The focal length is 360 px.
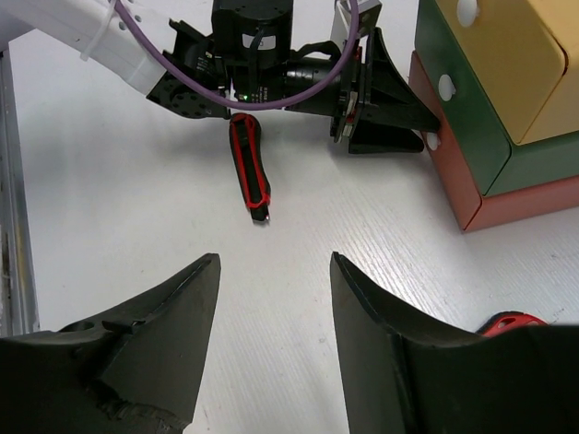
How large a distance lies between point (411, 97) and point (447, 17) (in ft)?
0.29

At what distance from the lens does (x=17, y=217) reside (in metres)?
0.49

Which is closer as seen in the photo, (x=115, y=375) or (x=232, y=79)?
(x=115, y=375)

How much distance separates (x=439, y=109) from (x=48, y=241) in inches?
19.12

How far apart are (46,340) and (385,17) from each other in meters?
0.57

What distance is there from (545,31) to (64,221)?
1.705 feet

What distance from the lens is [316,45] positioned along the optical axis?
1.233 ft

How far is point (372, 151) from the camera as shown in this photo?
0.40 metres

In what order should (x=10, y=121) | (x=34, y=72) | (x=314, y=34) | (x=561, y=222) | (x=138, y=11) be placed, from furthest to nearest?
(x=34, y=72), (x=10, y=121), (x=314, y=34), (x=561, y=222), (x=138, y=11)

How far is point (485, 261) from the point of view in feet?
1.14

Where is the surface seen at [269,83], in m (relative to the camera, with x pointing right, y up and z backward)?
(-0.020, 0.132, -0.358)

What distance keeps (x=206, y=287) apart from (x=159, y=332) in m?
0.04

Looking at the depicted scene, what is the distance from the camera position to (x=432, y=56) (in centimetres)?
32.7

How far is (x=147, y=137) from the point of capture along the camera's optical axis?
1.650ft

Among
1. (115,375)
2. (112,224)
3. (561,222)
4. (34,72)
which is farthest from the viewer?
(34,72)

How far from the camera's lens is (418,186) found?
1.288 ft

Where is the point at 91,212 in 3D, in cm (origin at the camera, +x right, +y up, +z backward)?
(-25.7, 0.6, -46.6)

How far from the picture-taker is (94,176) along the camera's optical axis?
492 millimetres

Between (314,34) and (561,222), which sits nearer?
(561,222)

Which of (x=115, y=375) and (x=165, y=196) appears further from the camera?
(x=165, y=196)

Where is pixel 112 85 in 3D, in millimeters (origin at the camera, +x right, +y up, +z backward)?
(-277, 207, -566)

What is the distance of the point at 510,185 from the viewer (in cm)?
27.7

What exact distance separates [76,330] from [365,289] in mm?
73
